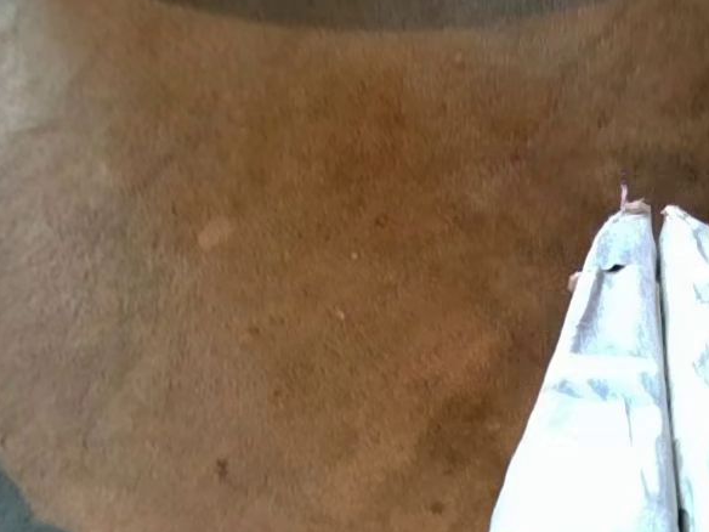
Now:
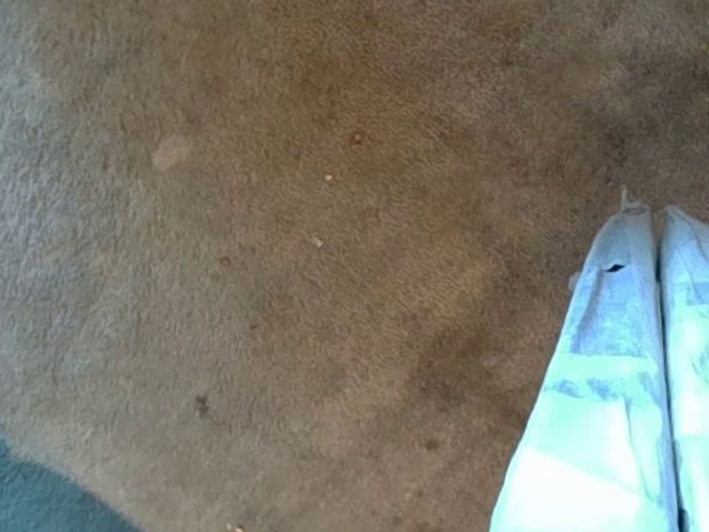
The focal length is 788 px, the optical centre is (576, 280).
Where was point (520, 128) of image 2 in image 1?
[525, 213]
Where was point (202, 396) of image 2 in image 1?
[222, 460]
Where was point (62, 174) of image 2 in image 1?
[115, 252]
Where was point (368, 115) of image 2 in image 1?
[392, 202]
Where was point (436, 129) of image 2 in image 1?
[451, 214]
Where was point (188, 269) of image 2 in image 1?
[221, 338]
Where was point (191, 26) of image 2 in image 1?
[242, 125]
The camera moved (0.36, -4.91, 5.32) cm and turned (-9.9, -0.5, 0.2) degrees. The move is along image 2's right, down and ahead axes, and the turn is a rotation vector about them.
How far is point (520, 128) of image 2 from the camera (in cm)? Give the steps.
Same point in image 1: (525, 213)
Lens distortion: small
Corrected for the turn = (525, 213) rotated by (9.9, 0.5, -0.2) degrees = (530, 73)
Shift in y = 73 - 128 = -55 px
Pixels from centre = 73 - 280 = -207 px
Depth = (focal length · move down - pixels from centre · move ahead) / shift = (788 · (-4.91) - (-207) · 5.32) / (-55) = (-3869.08 - (-1101.24)) / (-55) = -2767.84 / (-55) = 50.3 cm
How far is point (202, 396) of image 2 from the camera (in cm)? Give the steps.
Same point in image 1: (222, 460)
Lens distortion: small
Corrected for the turn = (222, 460) rotated by (9.9, 0.5, -0.2) degrees = (239, 322)
Shift in y = 322 - 396 = -74 px
Pixels from centre = 322 - 280 = 42 px
Depth = (focal length · move down - pixels from centre · move ahead) / shift = (788 · (-4.91) - 42 · 5.32) / (-74) = (-3869.08 - 223.44) / (-74) = -4092.52 / (-74) = 55.3 cm
